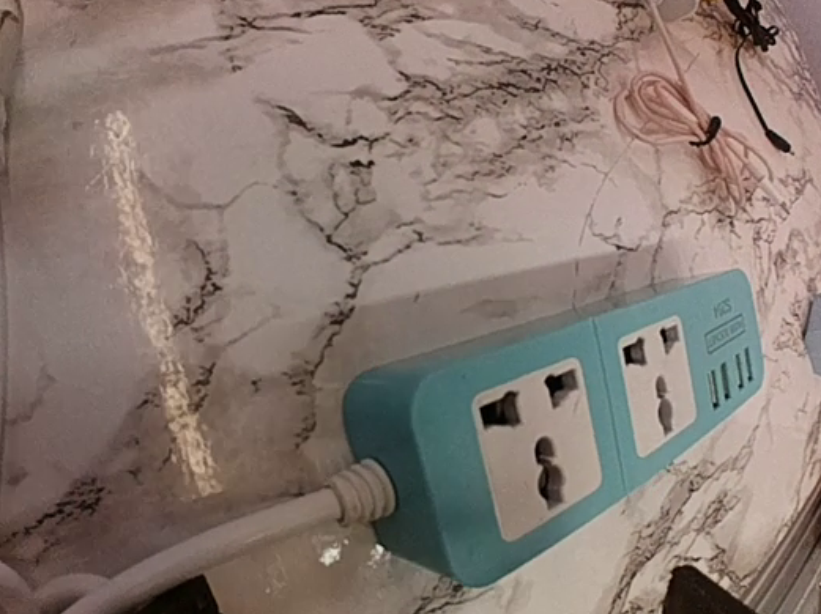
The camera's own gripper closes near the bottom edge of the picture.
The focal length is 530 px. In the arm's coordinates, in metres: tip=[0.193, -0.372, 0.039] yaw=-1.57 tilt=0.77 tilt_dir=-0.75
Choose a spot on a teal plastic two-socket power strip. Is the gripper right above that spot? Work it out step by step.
Teal plastic two-socket power strip: at (413, 422)
Spot straight below the gripper: (364, 562)
Offset right in the picture ≈ -0.002 m
Offset up in the picture ≈ 0.036 m
Picture right, in the arm's axes = (cos(yaw), sin(yaw)) = (cos(-1.57), sin(-1.57)) = (0.001, -1.000)
Picture up, in the arm's axes = (-sin(yaw), cos(yaw)) = (1.000, 0.001)
Move = offset right × picture right + offset up × picture up = -0.002 × (0.001, -1.000) + 0.036 × (1.000, 0.001) = (0.036, 0.002) m
Target = tip + move = (0.193, -0.372) + (0.036, 0.002) = (0.229, -0.370) m
Length of the move = √(0.036² + 0.002²) = 0.036 m
Lined up (within 0.02 m)? 0.036 ≥ 0.02, so no
